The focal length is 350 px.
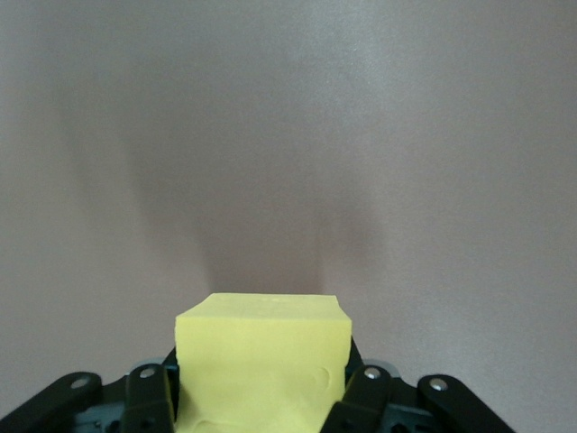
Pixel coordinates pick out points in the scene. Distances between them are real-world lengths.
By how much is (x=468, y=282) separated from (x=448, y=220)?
0.037 m

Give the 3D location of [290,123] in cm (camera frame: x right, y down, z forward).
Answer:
(0.0, -6.0, 21.5)

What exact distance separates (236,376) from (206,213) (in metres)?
0.124

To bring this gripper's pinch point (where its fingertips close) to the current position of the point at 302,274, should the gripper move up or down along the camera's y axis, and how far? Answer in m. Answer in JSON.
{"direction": "up", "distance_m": 0.029}

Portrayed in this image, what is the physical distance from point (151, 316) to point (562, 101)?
10.82 inches

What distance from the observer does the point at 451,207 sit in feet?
0.649

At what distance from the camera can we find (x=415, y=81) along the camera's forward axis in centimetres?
20.2

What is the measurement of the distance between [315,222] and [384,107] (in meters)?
0.079

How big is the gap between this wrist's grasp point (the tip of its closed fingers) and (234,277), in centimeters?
6.7

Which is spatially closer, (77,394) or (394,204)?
(77,394)

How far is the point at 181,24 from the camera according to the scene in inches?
9.03

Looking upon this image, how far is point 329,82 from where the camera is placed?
21.1 cm

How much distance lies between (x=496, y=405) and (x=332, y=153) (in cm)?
16.9

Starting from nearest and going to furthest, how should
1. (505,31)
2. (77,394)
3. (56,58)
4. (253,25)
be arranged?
(77,394) < (505,31) < (253,25) < (56,58)

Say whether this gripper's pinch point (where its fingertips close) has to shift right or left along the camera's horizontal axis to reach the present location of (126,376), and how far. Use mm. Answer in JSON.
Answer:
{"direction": "left", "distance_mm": 44}

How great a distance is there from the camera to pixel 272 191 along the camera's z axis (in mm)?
217

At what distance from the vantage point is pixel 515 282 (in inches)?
7.52

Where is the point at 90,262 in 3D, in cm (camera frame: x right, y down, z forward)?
(-13.9, 2.9, 24.0)

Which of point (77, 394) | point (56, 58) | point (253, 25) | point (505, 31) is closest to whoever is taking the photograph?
point (77, 394)

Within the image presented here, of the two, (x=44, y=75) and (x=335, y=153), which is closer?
(x=335, y=153)

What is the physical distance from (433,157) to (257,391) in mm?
155

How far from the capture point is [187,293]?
8.92 inches

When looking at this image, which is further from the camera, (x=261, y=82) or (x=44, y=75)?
(x=44, y=75)

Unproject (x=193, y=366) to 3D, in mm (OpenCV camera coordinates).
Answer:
(-34, 51, 122)

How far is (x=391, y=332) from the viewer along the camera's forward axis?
0.666ft

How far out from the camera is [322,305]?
0.493 ft

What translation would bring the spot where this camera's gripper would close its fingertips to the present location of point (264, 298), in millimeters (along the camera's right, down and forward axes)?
(-2, -25, 1)
